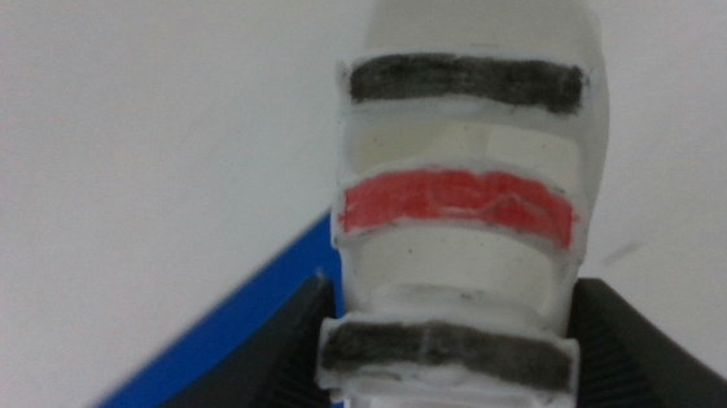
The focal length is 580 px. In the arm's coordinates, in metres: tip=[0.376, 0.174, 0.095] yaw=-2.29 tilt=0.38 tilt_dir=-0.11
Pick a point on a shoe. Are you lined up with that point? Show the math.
Shoe: pixel (456, 188)
Going straight down, the gripper lands at: (442, 335)
Offset right in the image ≈ 0.007 m
Offset up in the image ≈ 0.031 m
Image right, in the arm's axes = (cos(yaw), sin(yaw)) = (cos(-2.29), sin(-2.29)) = (-0.659, -0.752)
Image up, in the arm's axes = (-sin(yaw), cos(yaw)) = (0.752, -0.659)
Move = offset right * image right + offset up * image up = 0.007 * (-0.659, -0.752) + 0.031 * (0.752, -0.659) = (0.019, -0.026) m
Target = tip + move = (0.376, 0.174) + (0.019, -0.026) = (0.395, 0.148) m
Distance to move = sqrt(0.019^2 + (-0.026)^2) = 0.032 m
Lined up (within 0.02 m)? 0.032 >= 0.02, so no
